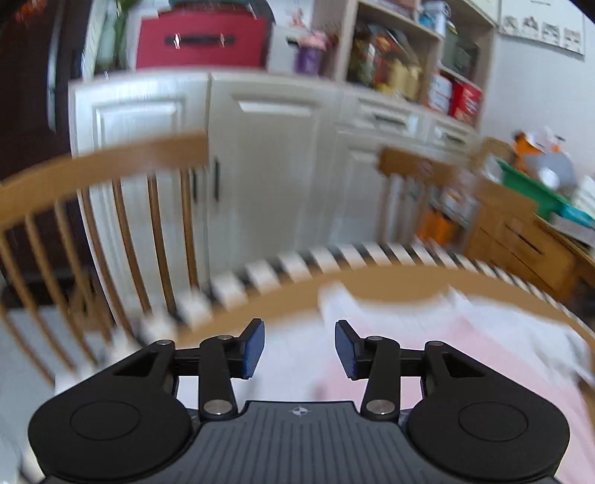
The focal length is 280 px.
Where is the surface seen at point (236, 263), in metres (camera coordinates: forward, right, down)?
(1.053, -0.246, 0.019)

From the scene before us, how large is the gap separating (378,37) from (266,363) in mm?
1137

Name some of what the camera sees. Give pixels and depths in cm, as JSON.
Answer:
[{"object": "round brown table", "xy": [391, 283], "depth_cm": 35.4}]

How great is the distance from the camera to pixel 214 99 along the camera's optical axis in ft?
2.266

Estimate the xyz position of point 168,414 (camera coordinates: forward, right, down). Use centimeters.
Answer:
(5.2, -3.1, 3.6)

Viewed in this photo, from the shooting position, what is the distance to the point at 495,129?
1.024 m

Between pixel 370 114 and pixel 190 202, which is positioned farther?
pixel 370 114

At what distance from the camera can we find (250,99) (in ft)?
2.390

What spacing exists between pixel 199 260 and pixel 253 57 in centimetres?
72.6

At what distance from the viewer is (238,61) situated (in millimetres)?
669

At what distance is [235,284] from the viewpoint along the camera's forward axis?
1.019ft

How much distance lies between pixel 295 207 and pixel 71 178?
0.786 meters

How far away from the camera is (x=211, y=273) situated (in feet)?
3.392

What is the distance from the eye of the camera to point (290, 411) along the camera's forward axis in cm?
5.8

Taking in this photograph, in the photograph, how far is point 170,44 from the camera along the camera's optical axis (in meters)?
0.557

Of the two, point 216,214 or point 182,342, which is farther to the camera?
point 216,214

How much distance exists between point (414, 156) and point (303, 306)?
1.437 feet
